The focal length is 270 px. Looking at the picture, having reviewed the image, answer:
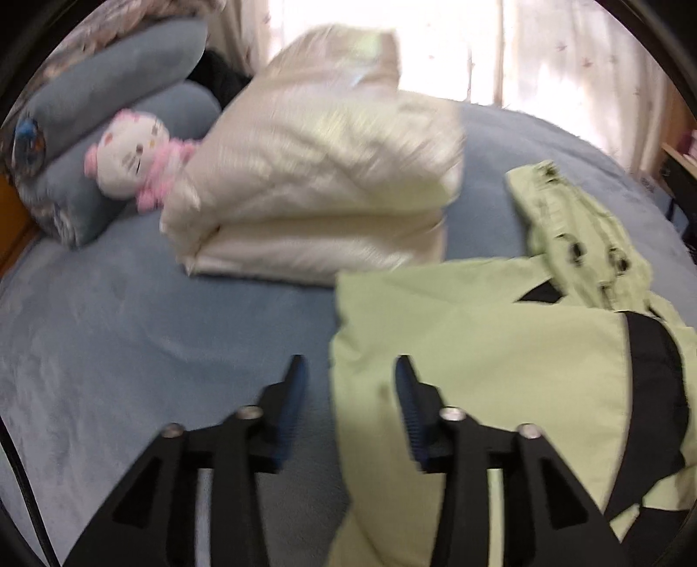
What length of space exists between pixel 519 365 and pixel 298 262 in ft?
0.624

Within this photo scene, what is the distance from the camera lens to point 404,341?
18.2 cm

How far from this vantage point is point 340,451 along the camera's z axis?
142 millimetres

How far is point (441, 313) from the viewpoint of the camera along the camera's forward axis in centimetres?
19.6

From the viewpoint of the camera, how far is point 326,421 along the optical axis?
0.523 ft

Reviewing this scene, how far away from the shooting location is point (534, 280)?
0.213m

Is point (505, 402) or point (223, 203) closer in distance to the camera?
point (505, 402)

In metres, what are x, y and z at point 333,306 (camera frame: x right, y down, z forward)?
(-0.011, 0.009, 0.221)

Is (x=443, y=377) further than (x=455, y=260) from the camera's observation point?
No

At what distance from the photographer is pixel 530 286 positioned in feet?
0.688

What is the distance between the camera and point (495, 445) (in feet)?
0.212

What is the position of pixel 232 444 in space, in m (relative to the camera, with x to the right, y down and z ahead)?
(-0.032, 0.041, 0.062)

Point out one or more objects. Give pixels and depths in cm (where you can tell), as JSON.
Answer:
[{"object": "hooded jacket", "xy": [471, 349], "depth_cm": 17.8}, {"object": "bed", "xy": [109, 331]}, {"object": "white-and-pink plush cat", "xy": [130, 157]}]

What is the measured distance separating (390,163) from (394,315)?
4.09 inches

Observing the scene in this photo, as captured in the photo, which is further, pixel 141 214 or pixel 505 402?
pixel 141 214

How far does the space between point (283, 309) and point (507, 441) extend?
0.628 feet

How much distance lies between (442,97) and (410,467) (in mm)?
1168

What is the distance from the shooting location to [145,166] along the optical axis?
311 millimetres
